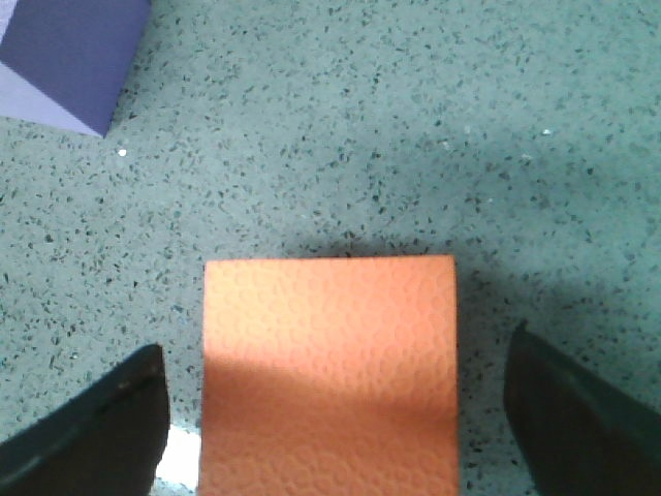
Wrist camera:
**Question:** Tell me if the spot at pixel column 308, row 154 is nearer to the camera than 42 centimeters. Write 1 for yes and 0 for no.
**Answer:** 1

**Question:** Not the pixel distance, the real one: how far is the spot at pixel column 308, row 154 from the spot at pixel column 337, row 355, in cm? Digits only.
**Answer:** 10.1

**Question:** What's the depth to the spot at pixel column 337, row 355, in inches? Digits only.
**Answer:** 4.4

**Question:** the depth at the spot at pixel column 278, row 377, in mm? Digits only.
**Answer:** 111

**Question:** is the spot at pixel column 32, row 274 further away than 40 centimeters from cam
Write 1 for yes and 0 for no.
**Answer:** 0

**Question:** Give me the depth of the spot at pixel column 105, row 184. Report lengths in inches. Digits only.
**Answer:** 7.8

